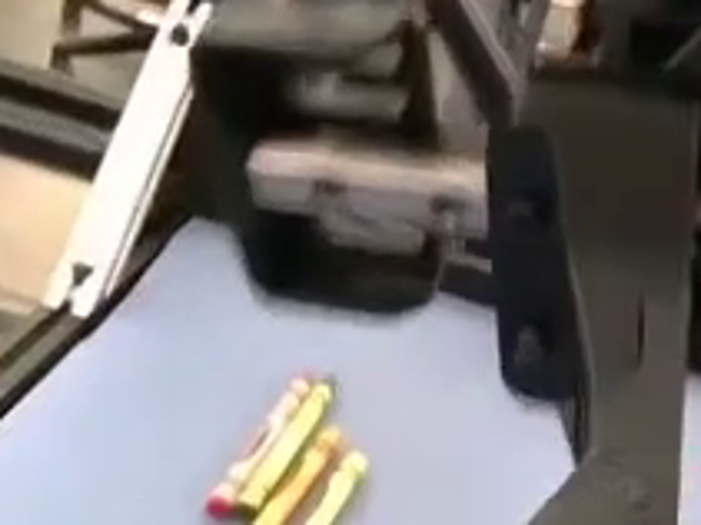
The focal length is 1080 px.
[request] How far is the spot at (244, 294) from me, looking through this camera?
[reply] It's about 20.2 inches away.
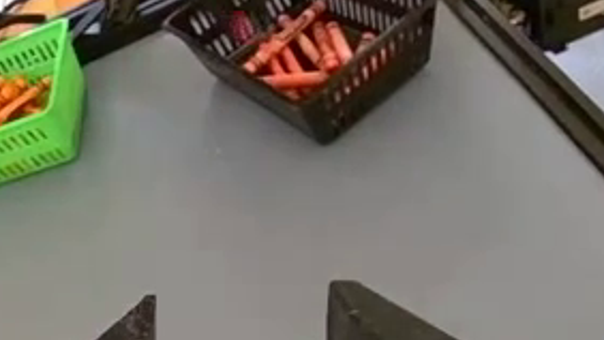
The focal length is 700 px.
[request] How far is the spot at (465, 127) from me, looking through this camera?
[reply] It's about 16.0 inches away.
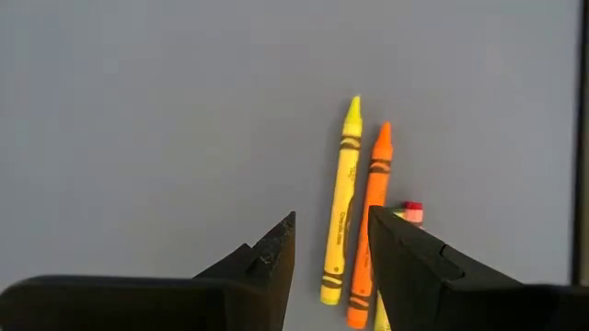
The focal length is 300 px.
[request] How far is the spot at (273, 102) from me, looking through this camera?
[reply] It's about 5.4 inches away.
